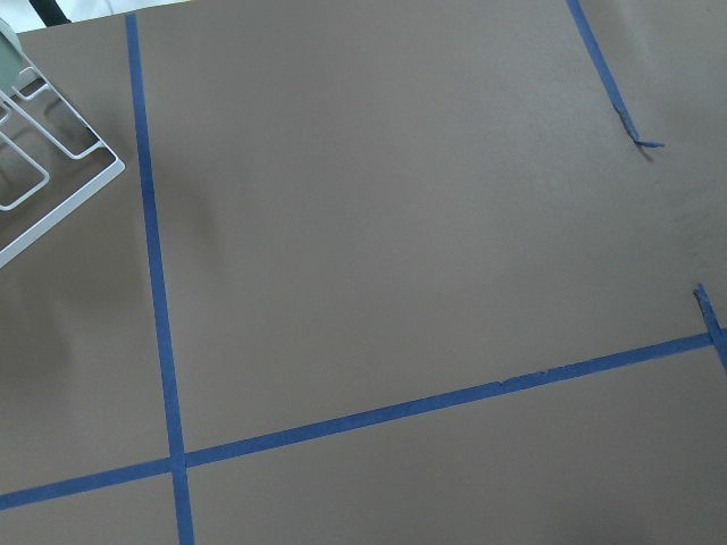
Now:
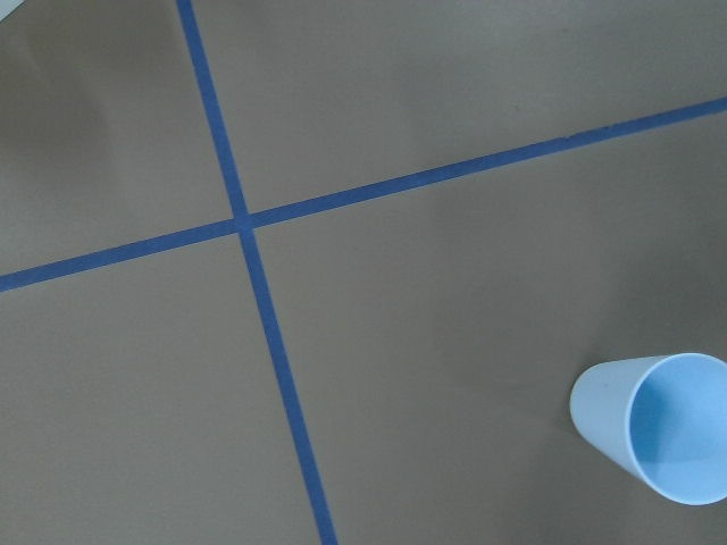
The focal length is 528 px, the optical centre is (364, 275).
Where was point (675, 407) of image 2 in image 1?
out of view
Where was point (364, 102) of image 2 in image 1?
[304, 345]
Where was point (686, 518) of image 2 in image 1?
out of view
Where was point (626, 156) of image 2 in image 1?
[563, 402]
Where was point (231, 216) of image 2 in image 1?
[167, 454]
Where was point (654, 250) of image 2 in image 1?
[596, 506]
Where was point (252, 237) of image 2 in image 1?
[184, 477]
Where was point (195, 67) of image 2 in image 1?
[155, 311]
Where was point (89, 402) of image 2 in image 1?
out of view
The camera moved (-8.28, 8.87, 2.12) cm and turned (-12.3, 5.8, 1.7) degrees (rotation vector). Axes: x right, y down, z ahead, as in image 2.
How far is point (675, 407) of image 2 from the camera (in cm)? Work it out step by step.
Match in image 1: out of view, so can't triangulate
Depth by eye ≈ 32.1 cm
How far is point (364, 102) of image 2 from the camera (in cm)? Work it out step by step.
Match in image 1: (304, 345)
Lens distortion: small
With the camera's turn undone = (304, 345) rotated by (12.3, -5.8, -1.7) degrees = (250, 234)
Parallax in y = 234 - 102 = 132 px
Pixels from centre = 234 - 275 = -41 px
Depth = (focal length × move down - pixels from centre × move ahead) / parallax = (528 × 8.87 - (-41) × 2.12) / 132 = (4683.36 - (-86.92)) / 132 = 4770.28 / 132 = 36.1 cm
